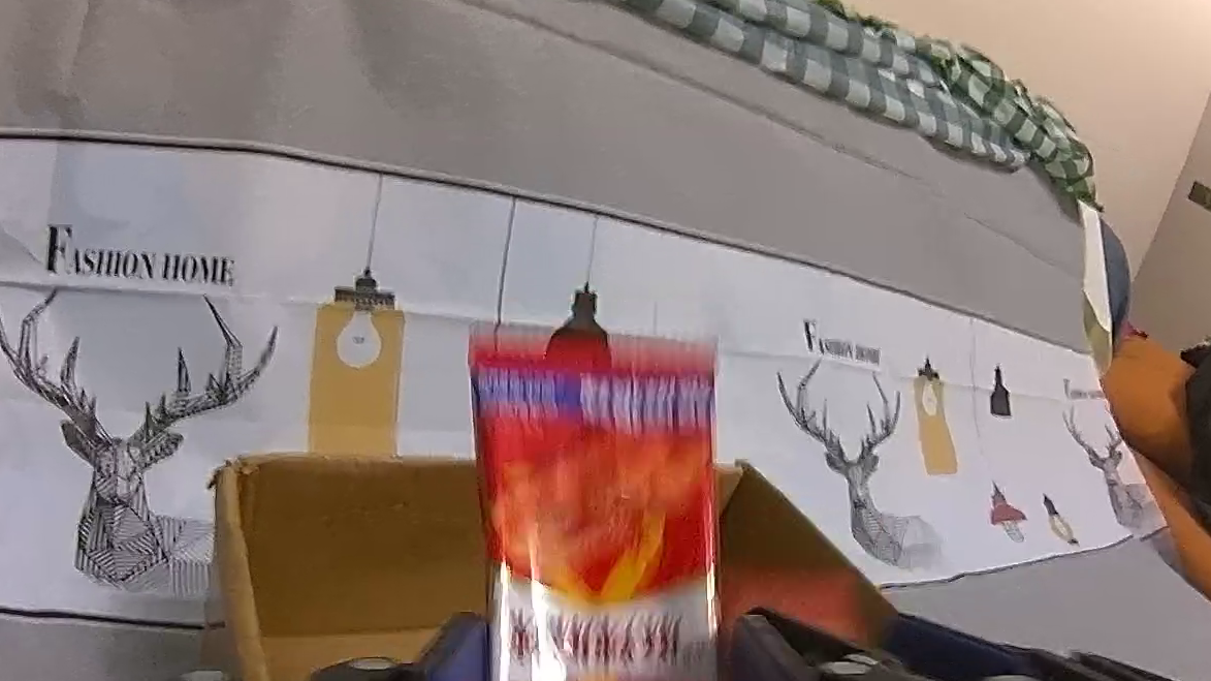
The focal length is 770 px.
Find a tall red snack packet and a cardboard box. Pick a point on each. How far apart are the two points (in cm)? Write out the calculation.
Tall red snack packet: at (596, 443), depth: about 15.9 cm
Cardboard box: at (338, 556), depth: about 31.5 cm
Offset in the image plane: about 12.5 cm
Depth offset = 31.5 - 15.9 = 15.6 cm
Distance = sqrt(offset in the image plane^2 + depth offset^2) = sqrt(12.5^2 + 15.6^2) = 20.0 cm
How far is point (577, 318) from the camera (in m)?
0.562
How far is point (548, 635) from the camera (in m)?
0.145
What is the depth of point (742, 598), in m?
0.417
